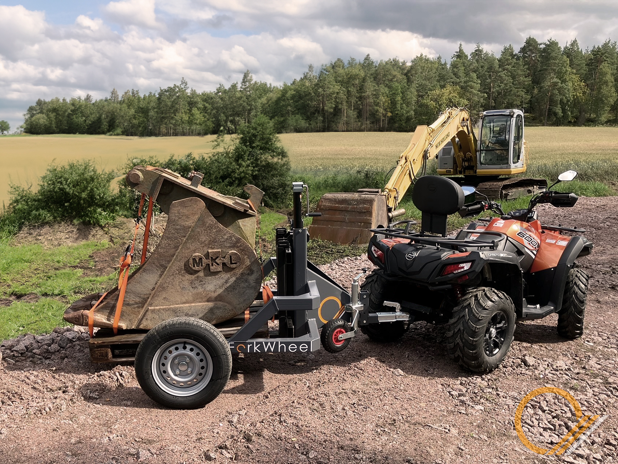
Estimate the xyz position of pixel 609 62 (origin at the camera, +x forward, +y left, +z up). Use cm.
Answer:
(7364, -4202, 2371)

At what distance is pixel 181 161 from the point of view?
56.0 feet

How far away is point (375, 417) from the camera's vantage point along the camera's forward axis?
3893 millimetres

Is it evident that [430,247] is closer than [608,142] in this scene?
Yes

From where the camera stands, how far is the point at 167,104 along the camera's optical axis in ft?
118

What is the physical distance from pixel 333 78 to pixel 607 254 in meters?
67.7

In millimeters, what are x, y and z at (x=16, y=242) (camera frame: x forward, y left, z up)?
(12740, 7067, -261)

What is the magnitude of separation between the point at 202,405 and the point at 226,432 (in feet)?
1.52

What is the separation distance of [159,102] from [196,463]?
37.6 metres

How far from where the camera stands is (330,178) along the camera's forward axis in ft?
71.2

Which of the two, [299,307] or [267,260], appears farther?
[267,260]

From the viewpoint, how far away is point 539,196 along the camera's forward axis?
580cm

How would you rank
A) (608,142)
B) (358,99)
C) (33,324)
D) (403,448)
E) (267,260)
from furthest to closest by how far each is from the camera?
1. (358,99)
2. (608,142)
3. (33,324)
4. (267,260)
5. (403,448)

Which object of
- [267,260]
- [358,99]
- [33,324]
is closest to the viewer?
[267,260]

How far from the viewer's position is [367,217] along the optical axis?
1109 centimetres

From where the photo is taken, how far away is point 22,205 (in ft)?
44.5

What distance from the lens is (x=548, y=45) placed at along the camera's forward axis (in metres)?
71.9

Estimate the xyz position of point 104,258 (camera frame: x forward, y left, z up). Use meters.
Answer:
(11.48, 4.44, -0.58)

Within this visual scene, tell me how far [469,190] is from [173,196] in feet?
9.62

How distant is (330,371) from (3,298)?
607 cm

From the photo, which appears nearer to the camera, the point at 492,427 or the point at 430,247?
the point at 492,427

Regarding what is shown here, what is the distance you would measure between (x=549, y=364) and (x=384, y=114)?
6555cm

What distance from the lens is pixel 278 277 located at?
14.5 feet
